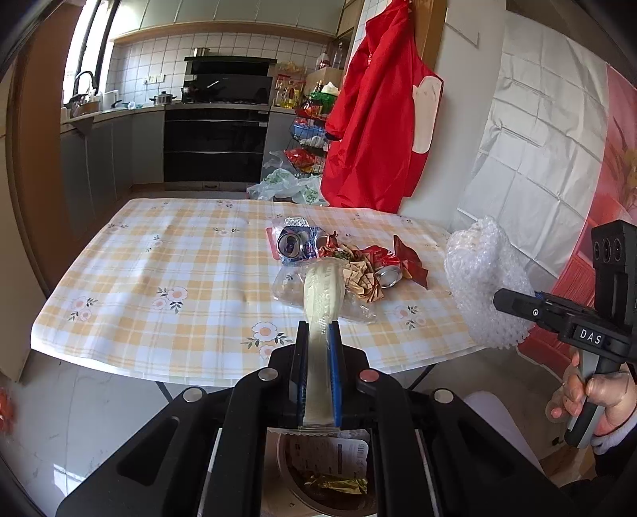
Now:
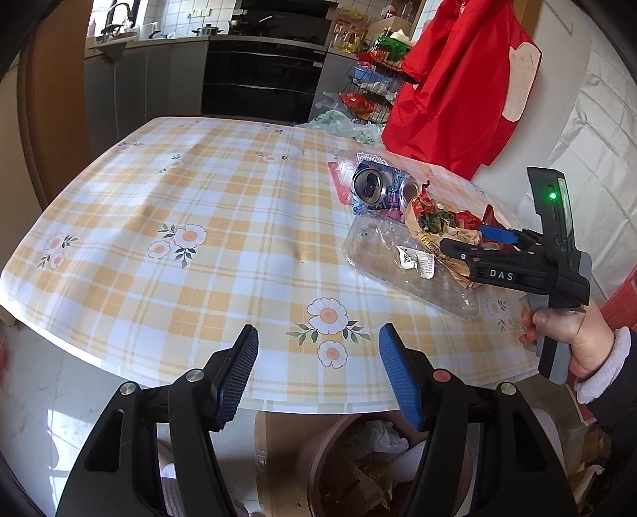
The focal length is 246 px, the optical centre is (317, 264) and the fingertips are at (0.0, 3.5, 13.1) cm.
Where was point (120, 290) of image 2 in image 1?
[138, 330]
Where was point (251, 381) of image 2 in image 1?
[221, 369]
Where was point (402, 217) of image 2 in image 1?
[317, 262]
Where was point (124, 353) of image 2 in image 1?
[146, 364]
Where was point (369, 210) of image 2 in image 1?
[293, 261]
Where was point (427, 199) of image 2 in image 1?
[334, 245]
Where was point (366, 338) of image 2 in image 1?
[289, 342]
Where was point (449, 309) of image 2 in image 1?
[356, 319]
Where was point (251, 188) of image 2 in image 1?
[212, 258]
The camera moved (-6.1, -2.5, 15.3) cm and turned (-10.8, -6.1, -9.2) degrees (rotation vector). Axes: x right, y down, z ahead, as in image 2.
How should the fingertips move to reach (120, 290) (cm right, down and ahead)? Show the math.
Same point in image 1: (138, 330)
Lens distortion: too large to triangulate
Depth ≈ 17.9 cm
Right of the camera ≈ -18.9 cm
Down from the camera ≈ 2.5 cm
From the fingertips = (right, down, depth) - fingertips = (-18.9, 2.5, 17.9) - (0.0, 3.5, 13.1) = (-18.9, -1.0, 4.8) cm
Between the fingers? no
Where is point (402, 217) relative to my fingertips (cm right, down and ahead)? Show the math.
Same point in image 1: (317, 262)
Lens distortion: too large to triangulate
Depth ≈ 33.4 cm
Right of the camera ≈ 12.3 cm
Down from the camera ≈ -6.7 cm
From the fingertips = (right, down, depth) - fingertips = (12.3, -6.7, 33.4) - (0.0, 3.5, 13.1) = (12.3, -10.2, 20.3) cm
Between the fingers? no
